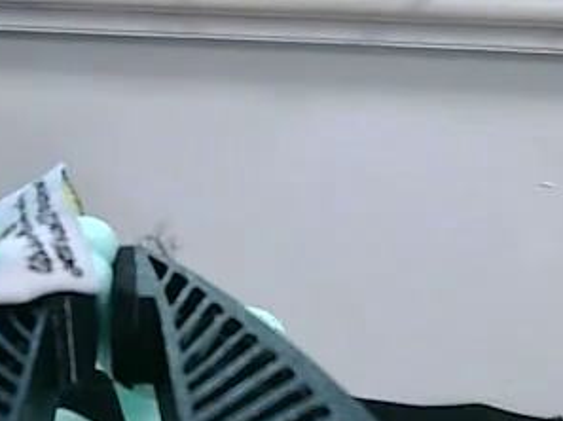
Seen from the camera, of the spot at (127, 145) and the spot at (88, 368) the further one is the spot at (127, 145).
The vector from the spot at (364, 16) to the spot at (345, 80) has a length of 42 millimetres.
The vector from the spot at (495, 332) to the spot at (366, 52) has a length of 188 millimetres.
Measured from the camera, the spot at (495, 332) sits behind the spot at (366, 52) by 118 millimetres.
